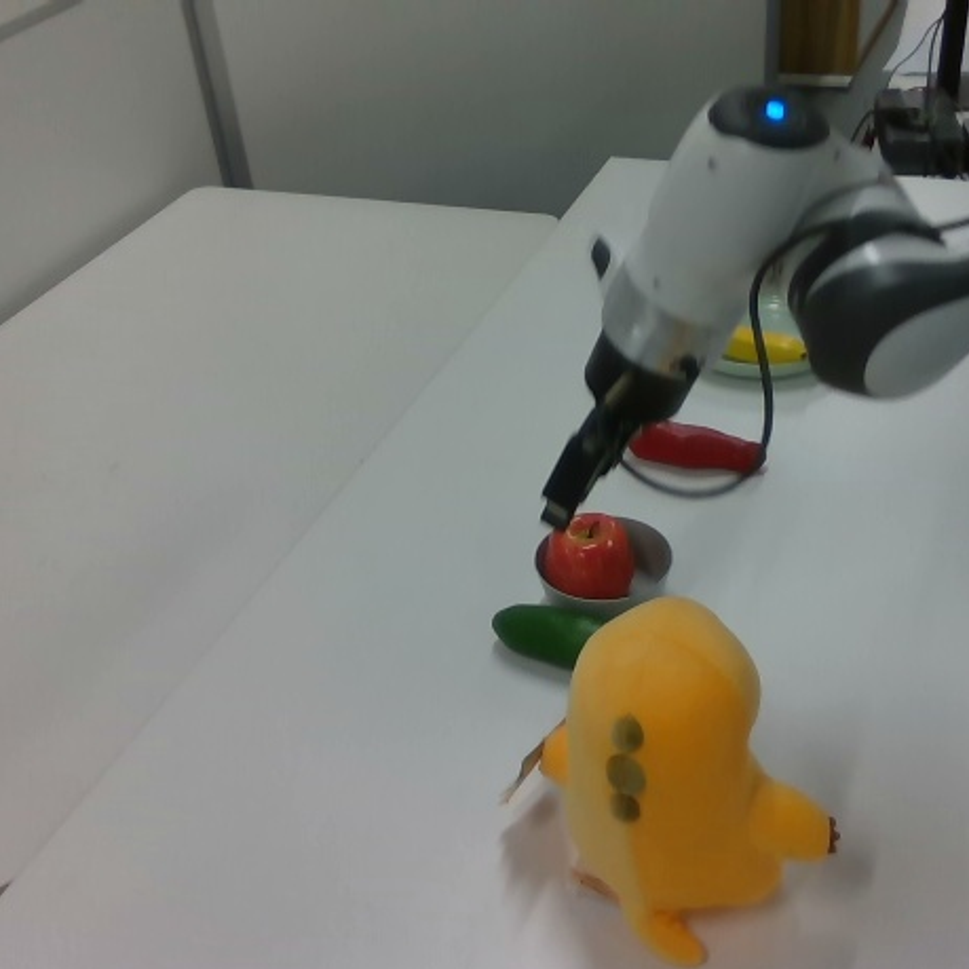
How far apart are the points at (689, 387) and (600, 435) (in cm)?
7.0
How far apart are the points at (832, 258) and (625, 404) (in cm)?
17.6
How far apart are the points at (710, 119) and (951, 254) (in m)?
0.16
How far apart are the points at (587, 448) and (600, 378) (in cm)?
4.8
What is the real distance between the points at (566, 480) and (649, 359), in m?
0.11
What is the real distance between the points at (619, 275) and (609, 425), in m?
0.11
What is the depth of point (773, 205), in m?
0.75
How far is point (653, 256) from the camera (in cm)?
80.2
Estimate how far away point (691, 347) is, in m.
0.83
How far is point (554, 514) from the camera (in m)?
0.94
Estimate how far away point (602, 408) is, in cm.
88.6
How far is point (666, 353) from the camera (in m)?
0.83
